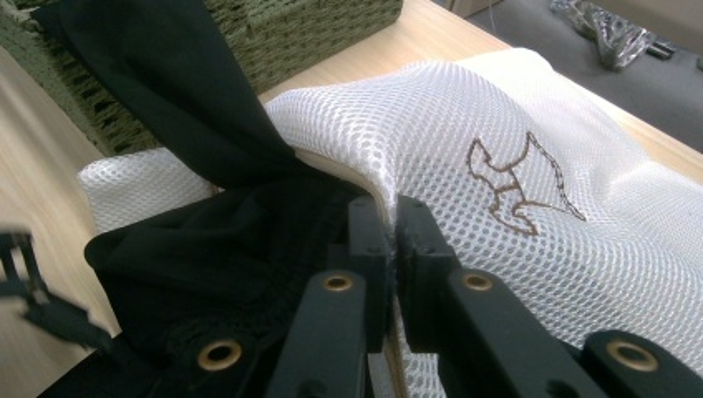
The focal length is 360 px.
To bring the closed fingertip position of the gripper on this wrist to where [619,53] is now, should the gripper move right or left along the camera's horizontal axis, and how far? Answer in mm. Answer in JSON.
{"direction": "right", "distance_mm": 1021}

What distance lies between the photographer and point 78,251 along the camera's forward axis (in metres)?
0.248

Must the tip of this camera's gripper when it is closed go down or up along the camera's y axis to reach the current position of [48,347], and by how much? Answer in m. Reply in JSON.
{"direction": "down", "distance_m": 0.083}

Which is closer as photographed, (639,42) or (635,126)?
(635,126)

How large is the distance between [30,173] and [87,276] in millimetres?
110

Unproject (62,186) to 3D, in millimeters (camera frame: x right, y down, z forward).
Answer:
(-223, -9, 276)

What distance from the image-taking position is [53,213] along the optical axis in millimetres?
263

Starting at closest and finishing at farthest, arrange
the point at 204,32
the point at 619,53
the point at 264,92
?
the point at 204,32
the point at 264,92
the point at 619,53

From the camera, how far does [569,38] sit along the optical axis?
149.5cm

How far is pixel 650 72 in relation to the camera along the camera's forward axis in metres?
1.421

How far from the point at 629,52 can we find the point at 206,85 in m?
1.754

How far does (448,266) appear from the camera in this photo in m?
0.076

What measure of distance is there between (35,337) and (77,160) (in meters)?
0.140

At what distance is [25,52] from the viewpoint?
0.905ft

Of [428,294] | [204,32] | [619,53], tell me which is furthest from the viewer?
[619,53]

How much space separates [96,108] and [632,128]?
50.2 centimetres

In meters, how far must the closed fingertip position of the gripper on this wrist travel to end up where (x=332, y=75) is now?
0.301

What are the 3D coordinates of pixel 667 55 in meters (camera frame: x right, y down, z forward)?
(1.315, -0.595, 1.489)

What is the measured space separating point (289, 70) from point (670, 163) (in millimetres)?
395

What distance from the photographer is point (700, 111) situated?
131.1 cm

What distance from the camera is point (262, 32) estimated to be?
0.311m

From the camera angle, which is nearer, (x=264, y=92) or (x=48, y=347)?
(x=48, y=347)

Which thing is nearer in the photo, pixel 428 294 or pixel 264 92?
pixel 428 294

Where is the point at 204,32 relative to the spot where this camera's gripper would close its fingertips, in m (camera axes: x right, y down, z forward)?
(-0.070, -0.077, 0.039)

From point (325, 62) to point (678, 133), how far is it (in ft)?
4.715

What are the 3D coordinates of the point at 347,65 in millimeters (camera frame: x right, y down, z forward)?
(-4, -144, 390)

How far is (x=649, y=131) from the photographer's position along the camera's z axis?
0.384 m
